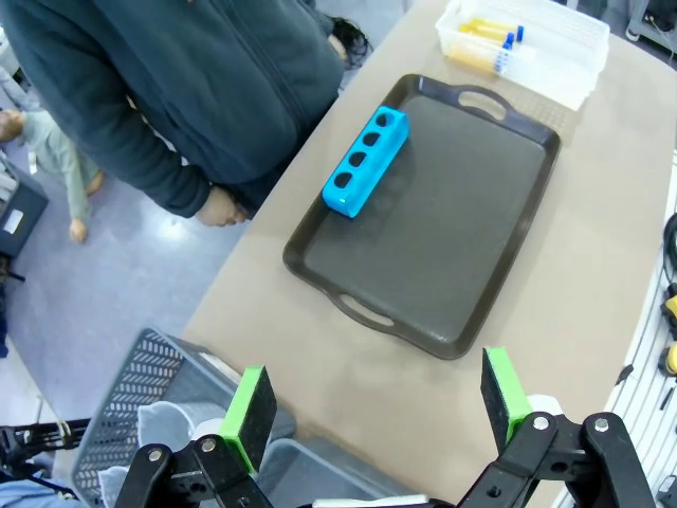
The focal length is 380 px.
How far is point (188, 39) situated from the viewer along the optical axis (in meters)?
0.419

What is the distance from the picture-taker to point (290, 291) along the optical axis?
21.69 inches

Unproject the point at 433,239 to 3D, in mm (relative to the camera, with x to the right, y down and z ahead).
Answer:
(129, -28, 526)

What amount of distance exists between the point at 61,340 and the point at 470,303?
7.020ft

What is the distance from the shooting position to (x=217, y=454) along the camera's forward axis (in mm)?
88

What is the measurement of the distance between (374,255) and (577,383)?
0.337 meters

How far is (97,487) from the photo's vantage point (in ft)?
1.399

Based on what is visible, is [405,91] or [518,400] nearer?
[518,400]

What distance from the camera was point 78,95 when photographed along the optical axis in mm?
393

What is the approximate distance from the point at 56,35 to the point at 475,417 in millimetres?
721

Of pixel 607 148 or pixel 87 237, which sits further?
pixel 87 237

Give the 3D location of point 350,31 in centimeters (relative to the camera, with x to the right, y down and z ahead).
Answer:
(5.4, -125.1, 184.7)

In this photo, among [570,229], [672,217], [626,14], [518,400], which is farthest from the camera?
[626,14]

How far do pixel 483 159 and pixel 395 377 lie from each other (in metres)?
0.347

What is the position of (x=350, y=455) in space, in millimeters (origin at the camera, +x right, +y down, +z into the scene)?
(13, 253, 454)

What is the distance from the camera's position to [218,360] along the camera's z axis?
0.519 m

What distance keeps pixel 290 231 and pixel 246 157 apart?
0.151 metres

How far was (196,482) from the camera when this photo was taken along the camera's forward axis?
8.4 centimetres

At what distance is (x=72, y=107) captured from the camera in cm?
39.9

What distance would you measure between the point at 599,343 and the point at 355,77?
59.5cm

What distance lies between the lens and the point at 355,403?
48.5 centimetres

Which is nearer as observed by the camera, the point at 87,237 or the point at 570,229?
the point at 570,229

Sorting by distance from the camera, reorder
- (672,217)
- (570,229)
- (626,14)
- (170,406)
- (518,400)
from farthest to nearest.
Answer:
1. (626,14)
2. (672,217)
3. (570,229)
4. (170,406)
5. (518,400)
